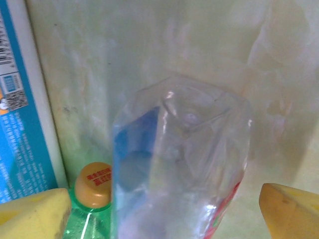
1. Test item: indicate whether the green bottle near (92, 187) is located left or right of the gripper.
left
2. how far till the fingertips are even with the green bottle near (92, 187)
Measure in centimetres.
2.8cm
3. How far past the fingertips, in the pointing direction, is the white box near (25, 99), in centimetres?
6.6cm
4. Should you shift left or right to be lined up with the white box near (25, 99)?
left
